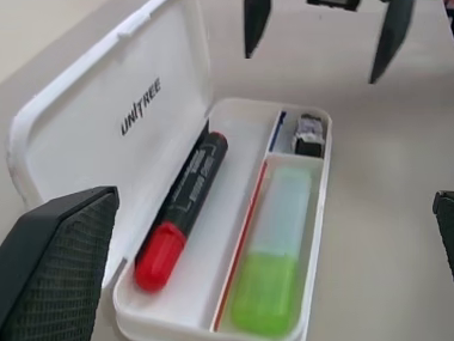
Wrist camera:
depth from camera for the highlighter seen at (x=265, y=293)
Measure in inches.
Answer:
8.1
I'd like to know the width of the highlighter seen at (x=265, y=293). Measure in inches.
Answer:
1.0
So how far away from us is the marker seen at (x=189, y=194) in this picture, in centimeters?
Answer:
25.8
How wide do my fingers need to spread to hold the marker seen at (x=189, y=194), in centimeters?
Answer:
1.7
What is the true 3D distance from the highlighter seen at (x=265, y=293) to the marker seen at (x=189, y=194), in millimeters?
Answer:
77
